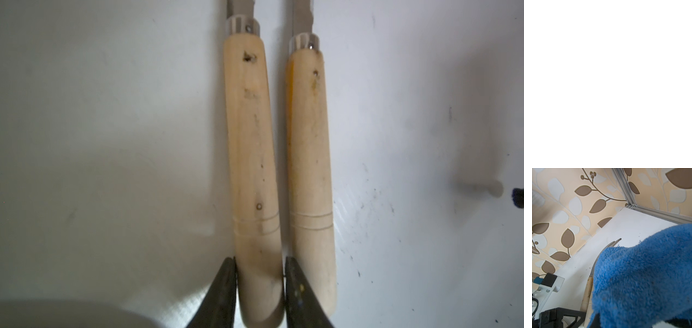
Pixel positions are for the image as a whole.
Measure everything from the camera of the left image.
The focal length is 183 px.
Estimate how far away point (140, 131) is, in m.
0.085
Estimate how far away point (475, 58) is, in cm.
16.1
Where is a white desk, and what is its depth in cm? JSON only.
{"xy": [113, 141], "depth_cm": 8.2}
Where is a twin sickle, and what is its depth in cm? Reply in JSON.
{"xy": [307, 141], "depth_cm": 9.3}
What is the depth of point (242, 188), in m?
0.082
